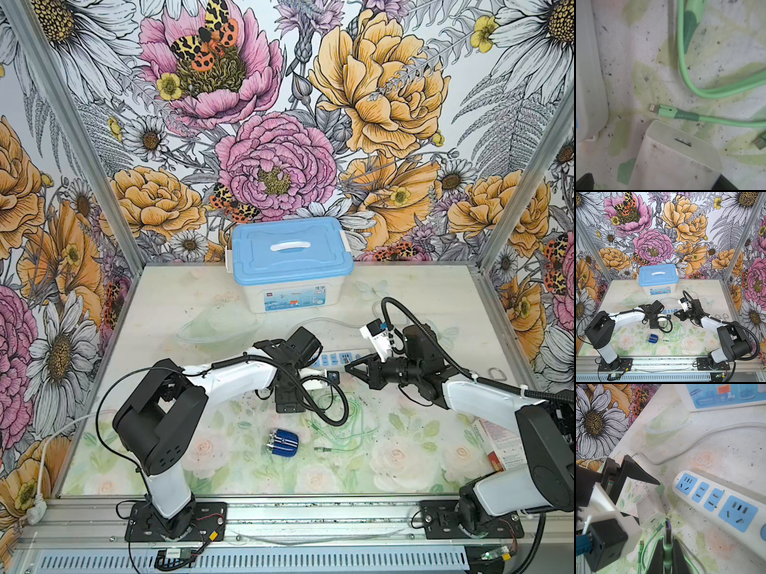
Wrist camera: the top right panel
The charger seen at (672,170) lies at roughly 8.4cm from the camera.
The alignment correction needed for the charger seen at (672,170) in the end effector's frame is 1.2cm right and 1.7cm up.
